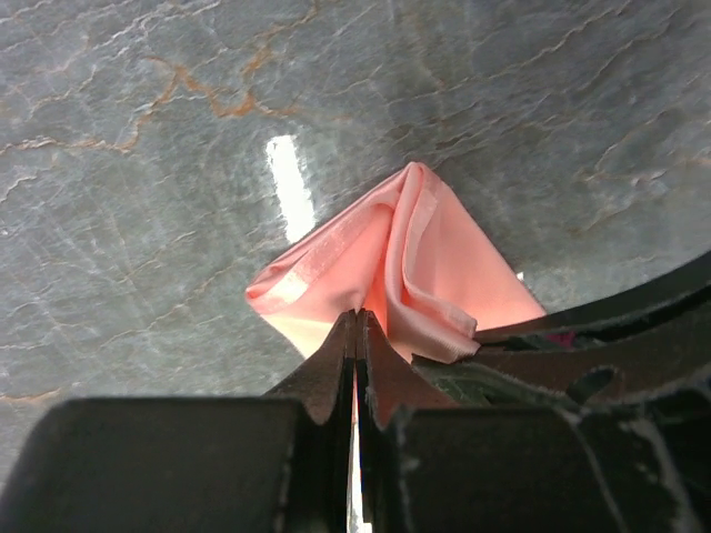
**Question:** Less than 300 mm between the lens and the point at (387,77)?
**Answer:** yes

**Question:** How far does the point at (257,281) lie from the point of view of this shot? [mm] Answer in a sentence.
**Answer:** Looking through the camera, the point at (257,281) is about 172 mm away.

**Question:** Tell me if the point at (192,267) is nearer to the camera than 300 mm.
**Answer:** yes

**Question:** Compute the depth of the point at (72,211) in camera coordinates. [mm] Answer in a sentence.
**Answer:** The point at (72,211) has a depth from the camera of 177 mm.

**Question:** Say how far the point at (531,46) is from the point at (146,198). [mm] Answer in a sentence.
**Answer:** Going straight from the point at (531,46) to the point at (146,198) covers 152 mm.

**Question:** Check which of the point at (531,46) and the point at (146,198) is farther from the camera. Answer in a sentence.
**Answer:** Of the point at (531,46) and the point at (146,198), the camera is farther from the point at (146,198).

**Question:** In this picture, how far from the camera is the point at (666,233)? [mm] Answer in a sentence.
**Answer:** The point at (666,233) lies at roughly 162 mm from the camera.

